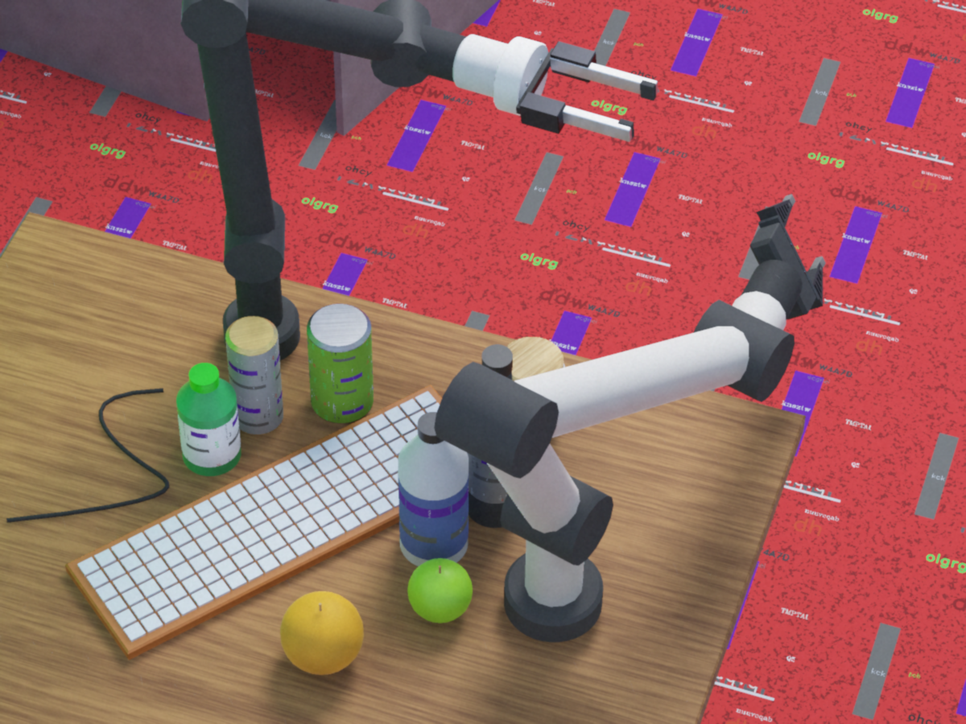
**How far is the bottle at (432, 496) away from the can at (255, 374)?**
0.25m.

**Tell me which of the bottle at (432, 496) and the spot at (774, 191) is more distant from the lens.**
The spot at (774, 191).

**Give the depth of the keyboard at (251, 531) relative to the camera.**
2.85m.

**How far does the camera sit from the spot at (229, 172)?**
2.82m.

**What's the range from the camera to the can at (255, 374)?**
2.88m.

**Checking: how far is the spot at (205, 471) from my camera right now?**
2.91m.

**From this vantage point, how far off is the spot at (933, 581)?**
3.87m.

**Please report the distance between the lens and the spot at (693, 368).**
2.67m.

